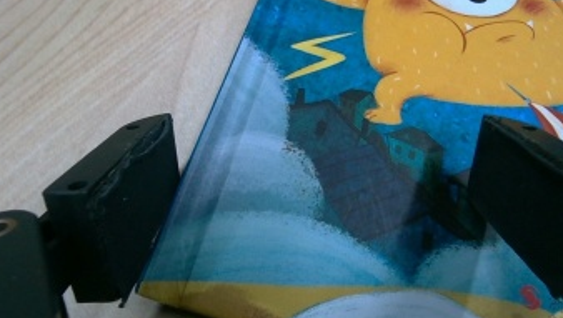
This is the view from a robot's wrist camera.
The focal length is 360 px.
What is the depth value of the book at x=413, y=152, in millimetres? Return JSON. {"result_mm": 99}
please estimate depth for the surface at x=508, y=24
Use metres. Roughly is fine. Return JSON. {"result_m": 0.12}
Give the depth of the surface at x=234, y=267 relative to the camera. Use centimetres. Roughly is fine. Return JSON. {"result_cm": 9}
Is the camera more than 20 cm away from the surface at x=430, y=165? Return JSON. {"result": false}
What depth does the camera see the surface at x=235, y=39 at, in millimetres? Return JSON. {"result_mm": 122}
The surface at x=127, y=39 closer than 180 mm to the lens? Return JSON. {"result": true}
